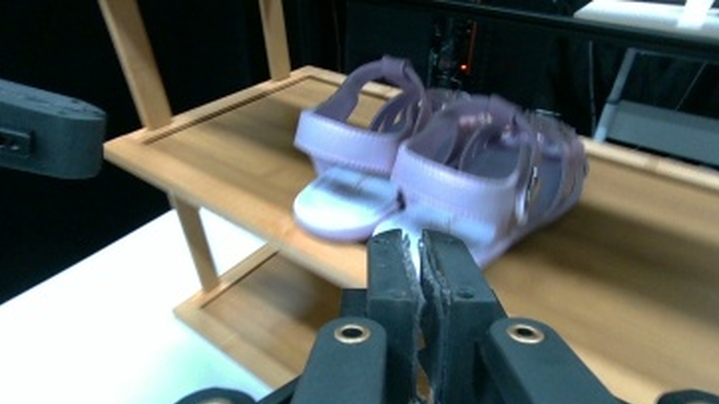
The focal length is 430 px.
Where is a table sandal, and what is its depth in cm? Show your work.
Location: (347, 202)
Edges: (323, 235), (385, 56)
Apparent size = sqrt((385 - 323)^2 + (235 - 56)^2) = 189 px
Real size ≈ 10.4 cm
Depth = focal length * real size / apparent size = 430 * 10.4 / 189 = 23.7 cm
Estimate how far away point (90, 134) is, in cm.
14.9
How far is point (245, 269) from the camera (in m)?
0.474
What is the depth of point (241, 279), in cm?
46.5
